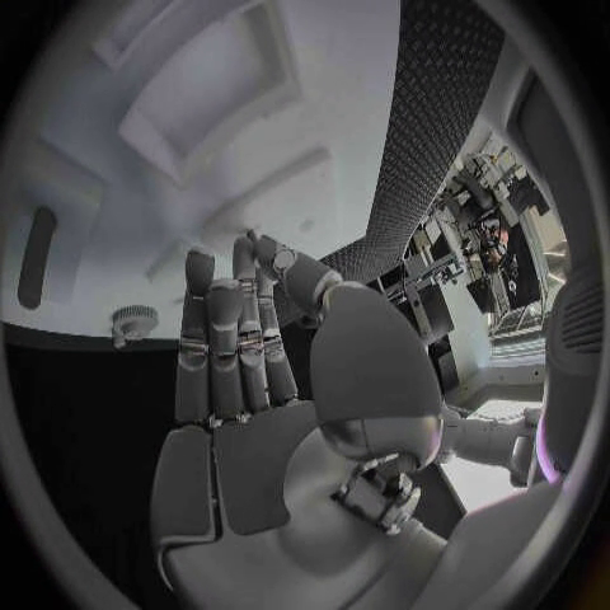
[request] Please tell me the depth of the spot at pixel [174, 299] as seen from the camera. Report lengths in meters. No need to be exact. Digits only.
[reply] 0.17
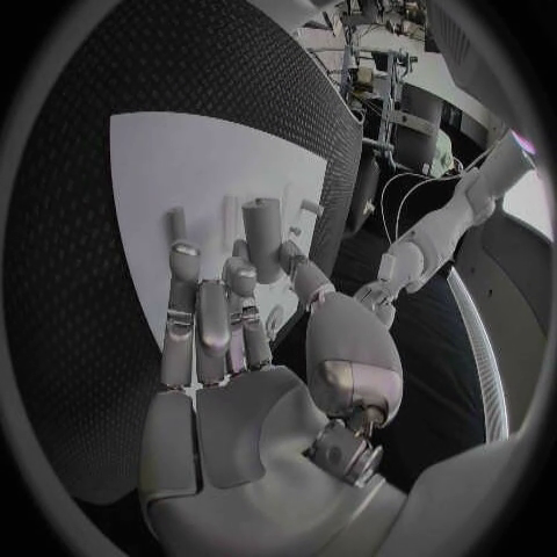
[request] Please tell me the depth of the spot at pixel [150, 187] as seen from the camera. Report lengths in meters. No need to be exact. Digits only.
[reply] 0.10
